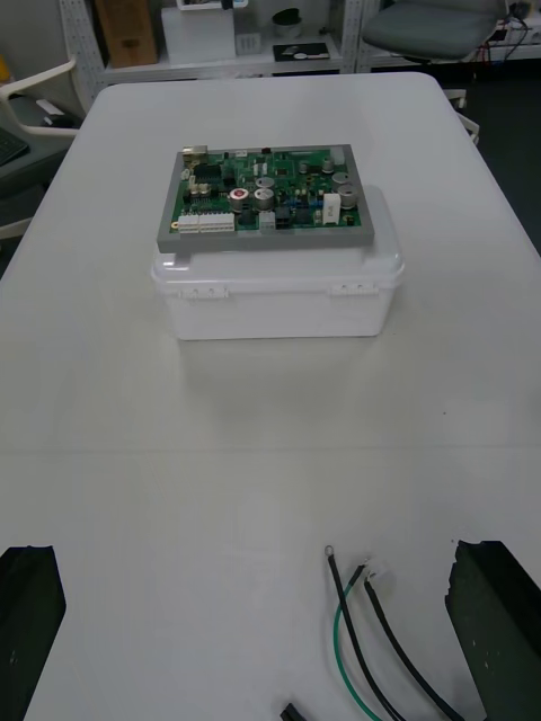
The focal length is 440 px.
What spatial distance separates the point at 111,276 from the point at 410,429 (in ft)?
1.386

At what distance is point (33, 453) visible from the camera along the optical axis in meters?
0.430

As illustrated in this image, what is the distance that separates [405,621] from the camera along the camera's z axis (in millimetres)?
333

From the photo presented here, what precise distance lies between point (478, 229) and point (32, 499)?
2.144 ft

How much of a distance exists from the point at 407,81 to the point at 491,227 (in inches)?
21.84

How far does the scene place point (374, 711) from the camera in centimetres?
29.9

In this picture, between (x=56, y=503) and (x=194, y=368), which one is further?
(x=194, y=368)

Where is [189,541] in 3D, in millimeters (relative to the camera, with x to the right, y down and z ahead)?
(-65, 155, 374)

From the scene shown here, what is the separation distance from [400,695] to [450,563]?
10.3 cm

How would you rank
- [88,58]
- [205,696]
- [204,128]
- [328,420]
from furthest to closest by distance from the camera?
[88,58] > [204,128] > [328,420] > [205,696]

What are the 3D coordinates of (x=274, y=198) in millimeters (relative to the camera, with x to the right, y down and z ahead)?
(7, -150, 413)

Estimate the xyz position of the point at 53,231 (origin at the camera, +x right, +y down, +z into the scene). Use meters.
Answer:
(-0.318, -0.190, 0.656)

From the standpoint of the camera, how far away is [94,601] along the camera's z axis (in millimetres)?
346

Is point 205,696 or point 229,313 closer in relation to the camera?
point 205,696

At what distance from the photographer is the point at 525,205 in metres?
1.804

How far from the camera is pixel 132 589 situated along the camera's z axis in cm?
35.2

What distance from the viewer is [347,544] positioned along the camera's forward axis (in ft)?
1.211

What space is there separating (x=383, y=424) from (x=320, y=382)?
78mm

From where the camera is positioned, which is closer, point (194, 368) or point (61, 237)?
point (194, 368)

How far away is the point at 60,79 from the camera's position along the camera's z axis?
118.9 cm

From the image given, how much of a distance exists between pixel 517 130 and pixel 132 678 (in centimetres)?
272.0

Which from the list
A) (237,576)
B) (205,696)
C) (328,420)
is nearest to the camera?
(205,696)

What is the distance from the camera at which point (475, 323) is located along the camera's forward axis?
1.713 ft
